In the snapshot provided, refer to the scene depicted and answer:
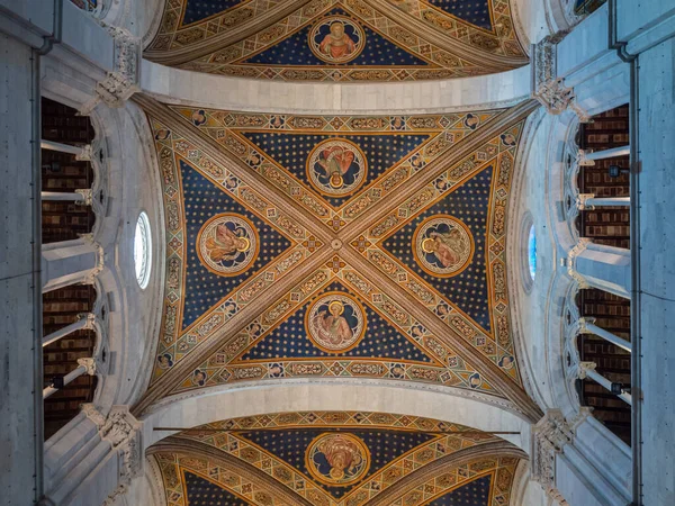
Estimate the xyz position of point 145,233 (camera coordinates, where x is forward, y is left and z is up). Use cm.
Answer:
(1666, 460, 47)

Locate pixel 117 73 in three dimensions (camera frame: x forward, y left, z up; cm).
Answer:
(1291, 409, 334)

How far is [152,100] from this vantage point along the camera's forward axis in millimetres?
15289

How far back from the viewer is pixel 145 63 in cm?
1427

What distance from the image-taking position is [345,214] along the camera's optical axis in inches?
690

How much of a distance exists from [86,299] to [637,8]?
1111 cm

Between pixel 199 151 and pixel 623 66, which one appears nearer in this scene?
pixel 623 66

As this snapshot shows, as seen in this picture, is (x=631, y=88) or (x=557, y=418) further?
(x=557, y=418)

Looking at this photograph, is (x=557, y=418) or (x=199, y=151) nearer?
(x=557, y=418)

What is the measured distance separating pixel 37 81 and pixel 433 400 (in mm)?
11210

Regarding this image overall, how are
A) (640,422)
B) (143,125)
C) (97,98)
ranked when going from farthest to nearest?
(143,125)
(97,98)
(640,422)

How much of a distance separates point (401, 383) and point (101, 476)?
7516 mm

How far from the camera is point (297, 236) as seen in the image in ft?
57.8

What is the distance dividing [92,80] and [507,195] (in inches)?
384

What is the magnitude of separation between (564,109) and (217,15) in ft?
26.6

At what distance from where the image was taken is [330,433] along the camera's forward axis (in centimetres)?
1766

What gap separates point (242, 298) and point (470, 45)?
8.21 meters

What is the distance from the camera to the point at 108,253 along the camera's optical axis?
13.9 meters

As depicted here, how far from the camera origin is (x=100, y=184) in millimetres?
13750

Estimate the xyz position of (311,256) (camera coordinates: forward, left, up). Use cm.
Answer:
(1761, 67, -10)

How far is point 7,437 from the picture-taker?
915 centimetres

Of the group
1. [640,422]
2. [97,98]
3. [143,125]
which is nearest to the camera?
[640,422]

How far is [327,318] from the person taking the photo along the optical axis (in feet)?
58.3
